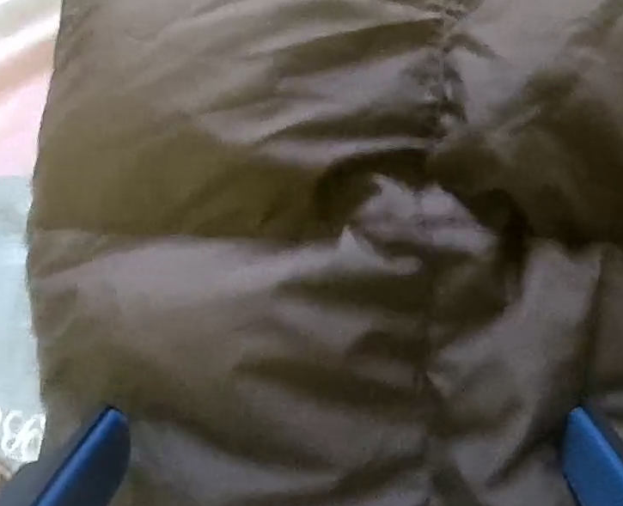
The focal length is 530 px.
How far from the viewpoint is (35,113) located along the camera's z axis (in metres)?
0.239

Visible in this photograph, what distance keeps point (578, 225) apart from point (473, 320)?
0.111 feet

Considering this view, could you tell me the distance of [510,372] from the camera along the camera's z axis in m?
0.105

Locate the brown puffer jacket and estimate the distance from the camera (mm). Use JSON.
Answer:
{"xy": [513, 193], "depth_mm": 113}

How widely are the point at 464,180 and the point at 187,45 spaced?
0.251 ft

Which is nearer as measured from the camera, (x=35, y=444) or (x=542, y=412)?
(x=542, y=412)

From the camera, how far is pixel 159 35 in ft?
0.425

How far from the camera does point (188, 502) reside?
0.117 meters

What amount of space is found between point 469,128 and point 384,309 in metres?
0.045

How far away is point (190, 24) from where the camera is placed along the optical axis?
127 mm

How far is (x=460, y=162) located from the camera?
4.53 inches

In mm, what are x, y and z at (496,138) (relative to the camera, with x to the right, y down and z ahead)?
(41, -26, 111)

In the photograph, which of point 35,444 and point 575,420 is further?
point 35,444

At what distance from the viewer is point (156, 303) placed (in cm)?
11.9

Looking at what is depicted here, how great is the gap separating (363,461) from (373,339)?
2.8cm

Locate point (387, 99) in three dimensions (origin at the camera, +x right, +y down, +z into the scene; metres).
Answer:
(0.017, -0.036, 0.118)

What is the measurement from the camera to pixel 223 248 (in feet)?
0.398
